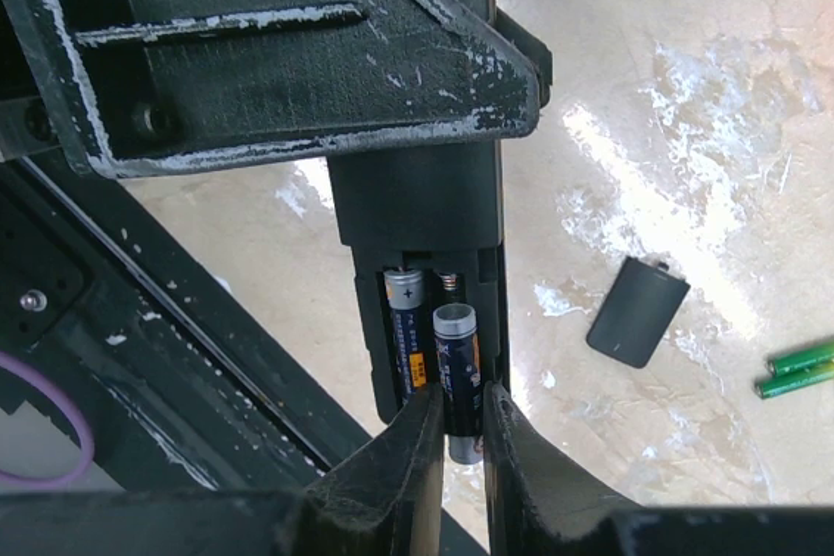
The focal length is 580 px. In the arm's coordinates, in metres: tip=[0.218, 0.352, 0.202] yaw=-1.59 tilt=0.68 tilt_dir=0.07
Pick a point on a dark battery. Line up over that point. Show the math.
Dark battery: pixel (454, 319)
Going straight down, the gripper lands at: (462, 394)
Offset right in the picture ≈ 0.000 m
Offset up in the picture ≈ 0.022 m
Picture right, in the arm's axes = (cos(yaw), sin(yaw)) = (cos(-1.59), sin(-1.59)) = (-0.019, -1.000)
Picture up, in the arm's axes = (-sin(yaw), cos(yaw)) = (1.000, -0.019)
Move = offset right · picture right + offset up · picture up = 0.000 · (-0.019, -1.000) + 0.022 · (1.000, -0.019) = (0.022, 0.000) m
New position = tip + move = (0.218, 0.352) + (0.022, 0.000) = (0.240, 0.352) m
Distance to move = √(0.022² + 0.000²) = 0.022 m
Already lined up (within 0.02 m)? 0.022 ≥ 0.02, so no
